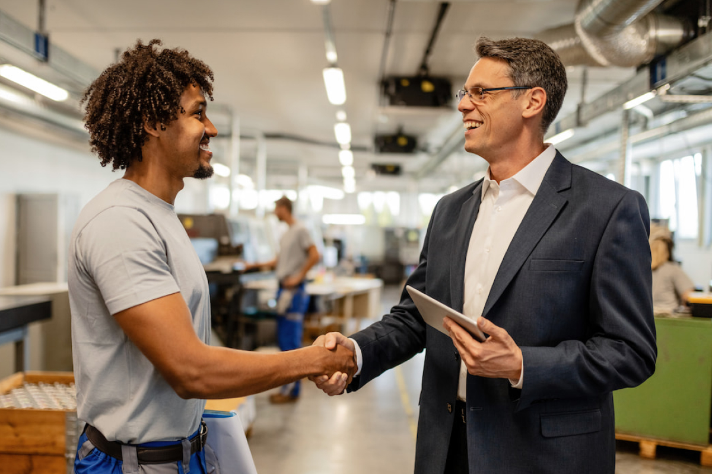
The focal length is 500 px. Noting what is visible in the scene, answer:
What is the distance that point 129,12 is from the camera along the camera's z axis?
611 centimetres

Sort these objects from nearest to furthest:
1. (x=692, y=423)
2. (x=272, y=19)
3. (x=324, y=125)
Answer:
(x=692, y=423) < (x=272, y=19) < (x=324, y=125)

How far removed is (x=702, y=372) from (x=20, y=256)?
10.8 metres

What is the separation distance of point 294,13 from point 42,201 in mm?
6582

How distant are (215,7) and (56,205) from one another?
18.9 feet

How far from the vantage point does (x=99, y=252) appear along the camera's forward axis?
3.62 feet

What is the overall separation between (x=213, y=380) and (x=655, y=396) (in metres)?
4.08

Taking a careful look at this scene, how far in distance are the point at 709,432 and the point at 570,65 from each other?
3494 mm

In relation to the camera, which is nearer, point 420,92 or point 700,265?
point 420,92

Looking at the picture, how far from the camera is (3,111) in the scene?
26.4 feet

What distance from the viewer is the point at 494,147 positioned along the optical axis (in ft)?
5.18

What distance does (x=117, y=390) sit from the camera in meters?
1.16

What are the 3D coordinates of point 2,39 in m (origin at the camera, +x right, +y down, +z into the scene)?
(-3.10, -1.73, 4.43)

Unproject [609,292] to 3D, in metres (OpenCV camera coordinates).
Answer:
(0.63, 0.14, 1.25)

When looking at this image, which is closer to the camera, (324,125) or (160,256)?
(160,256)

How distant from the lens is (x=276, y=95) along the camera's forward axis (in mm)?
9664

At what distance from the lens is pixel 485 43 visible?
5.13 ft

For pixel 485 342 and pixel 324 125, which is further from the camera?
pixel 324 125

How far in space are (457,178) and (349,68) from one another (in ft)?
27.8

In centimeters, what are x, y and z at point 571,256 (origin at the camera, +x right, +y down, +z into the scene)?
(56, 5, 130)

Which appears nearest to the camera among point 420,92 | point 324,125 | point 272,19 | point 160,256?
point 160,256

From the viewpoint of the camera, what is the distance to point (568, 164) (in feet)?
4.87

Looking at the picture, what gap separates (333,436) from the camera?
4438mm
